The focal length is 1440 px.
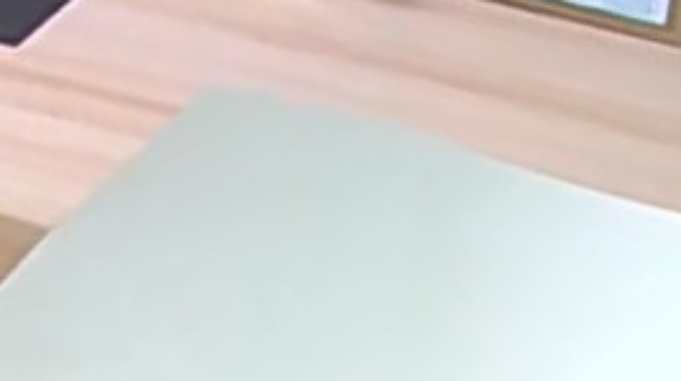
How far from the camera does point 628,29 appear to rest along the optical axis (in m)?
1.096

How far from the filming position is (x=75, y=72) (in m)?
0.952

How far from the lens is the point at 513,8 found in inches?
43.32

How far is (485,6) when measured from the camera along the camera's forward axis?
43.30 inches

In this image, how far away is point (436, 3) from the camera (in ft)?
3.623

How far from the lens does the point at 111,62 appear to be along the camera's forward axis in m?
0.974

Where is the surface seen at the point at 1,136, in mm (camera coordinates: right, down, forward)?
(-195, -31, 823)

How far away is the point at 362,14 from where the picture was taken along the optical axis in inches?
42.85

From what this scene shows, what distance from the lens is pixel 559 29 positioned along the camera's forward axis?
3.559ft

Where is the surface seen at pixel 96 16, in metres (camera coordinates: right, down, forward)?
(-0.174, -0.124, 1.019)

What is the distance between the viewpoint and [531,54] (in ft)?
3.445
